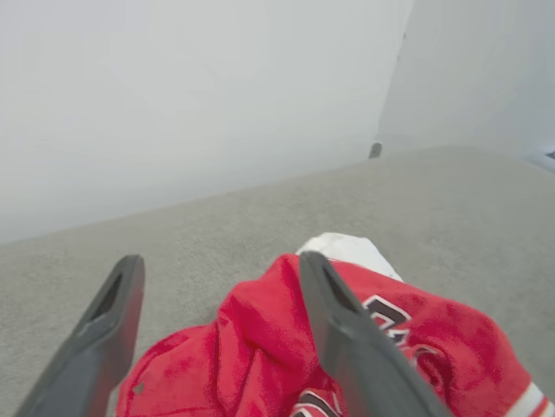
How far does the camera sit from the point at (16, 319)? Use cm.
It's about 25.9cm away.
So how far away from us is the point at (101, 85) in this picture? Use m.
0.421m from the camera.
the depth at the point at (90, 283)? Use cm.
About 29.1cm.
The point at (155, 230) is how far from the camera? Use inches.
I'd say 13.6in.
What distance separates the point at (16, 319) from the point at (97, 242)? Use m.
Around 0.093m.
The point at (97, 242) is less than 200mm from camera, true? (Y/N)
N.
